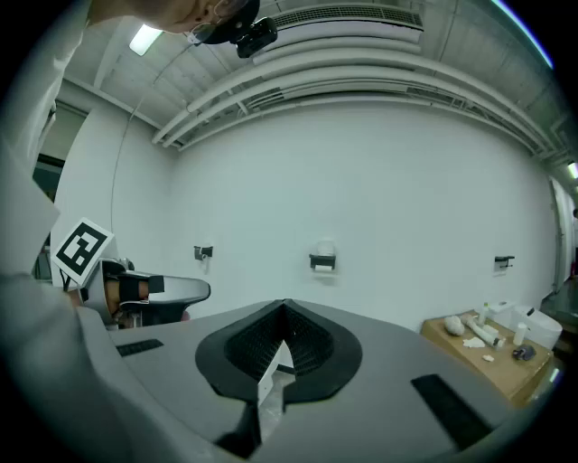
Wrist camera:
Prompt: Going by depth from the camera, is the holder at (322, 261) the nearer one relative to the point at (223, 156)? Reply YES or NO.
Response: YES

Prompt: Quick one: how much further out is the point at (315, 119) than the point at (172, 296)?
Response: 0.93 m farther.

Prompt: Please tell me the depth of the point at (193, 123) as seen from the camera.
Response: 1.15 m or so.

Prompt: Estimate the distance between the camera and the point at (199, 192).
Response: 1.38 m.

